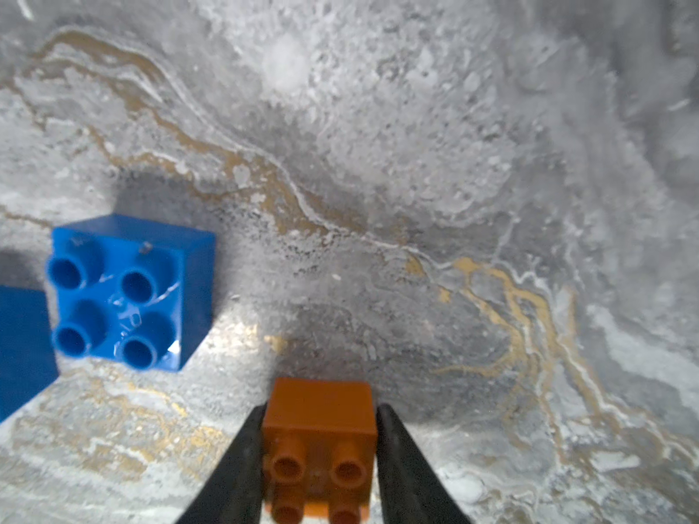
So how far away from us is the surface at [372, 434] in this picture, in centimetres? 8.1
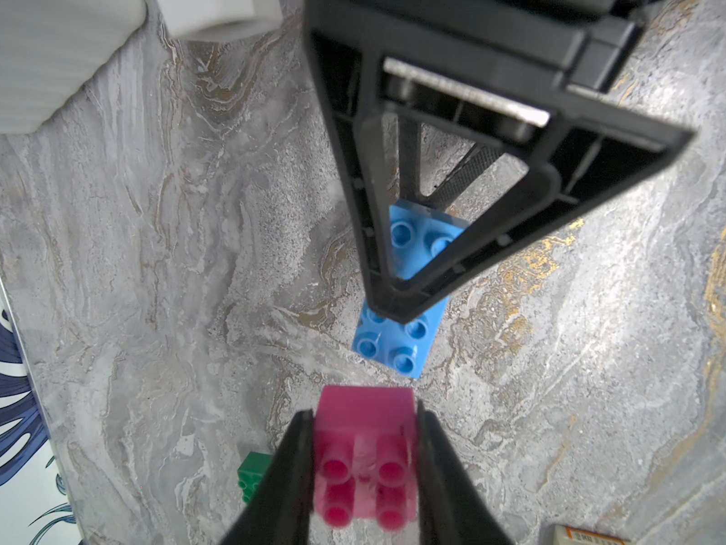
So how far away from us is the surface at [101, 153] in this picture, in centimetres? 24.0
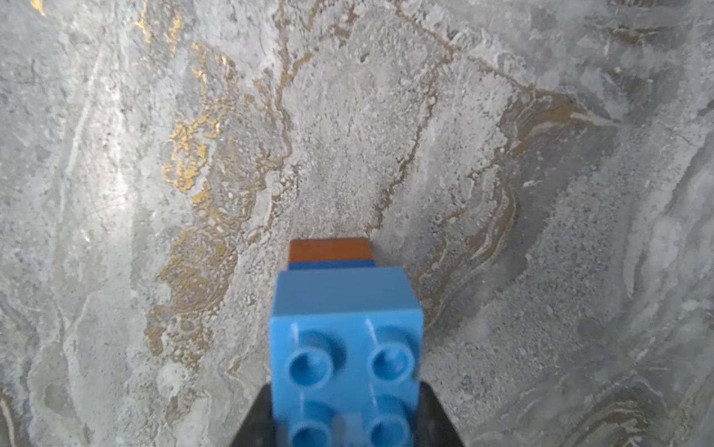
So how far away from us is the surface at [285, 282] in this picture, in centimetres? 9.1
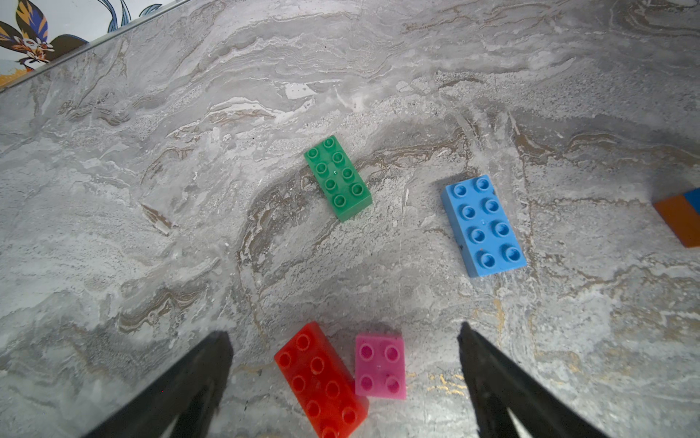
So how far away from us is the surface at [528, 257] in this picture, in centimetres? 17.7
